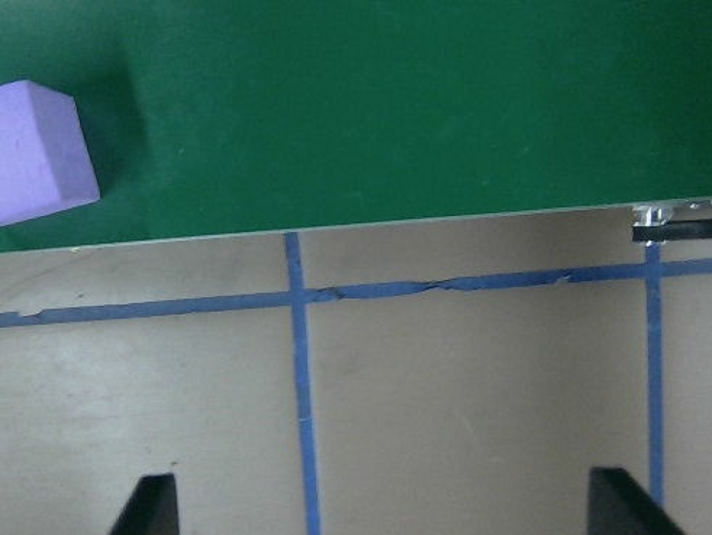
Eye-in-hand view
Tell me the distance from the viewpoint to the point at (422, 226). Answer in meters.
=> about 0.449 metres
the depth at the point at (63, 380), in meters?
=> about 0.459 metres
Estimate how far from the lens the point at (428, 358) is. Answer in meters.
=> about 0.462 metres
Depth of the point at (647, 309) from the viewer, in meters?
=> about 0.460 metres
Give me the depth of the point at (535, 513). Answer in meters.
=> about 0.479 metres
